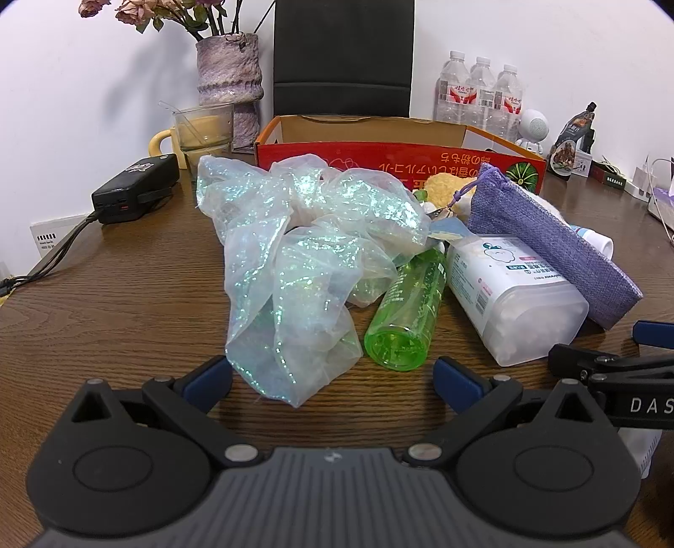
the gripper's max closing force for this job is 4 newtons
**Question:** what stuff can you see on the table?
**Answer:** there's a shiny crumpled plastic bag, a green bottle, a purple pouch, a clear tub with a label, a red box, water bottles, a mug and a vase of flowers.

**Question:** What's the z-distance of the spot at (234, 276) from the camera? Use mm.
**Answer:** Approx. 132 mm.

**Question:** Depth reading at the purple pouch seen at (547, 240)? Use mm.
**Answer:** Approx. 157 mm.

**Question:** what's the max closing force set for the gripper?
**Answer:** 4 newtons

**Question:** distance between the purple pouch seen at (547, 240) and the crumpled iridescent plastic bag seen at (303, 261)? Use mm.
**Answer:** Approx. 144 mm.

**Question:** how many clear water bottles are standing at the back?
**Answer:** there are three water bottles standing at the back.

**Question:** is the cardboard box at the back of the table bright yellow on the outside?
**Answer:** no, the outside of that box is red.

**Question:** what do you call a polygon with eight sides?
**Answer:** a polygon with eight sides is called an octagon.

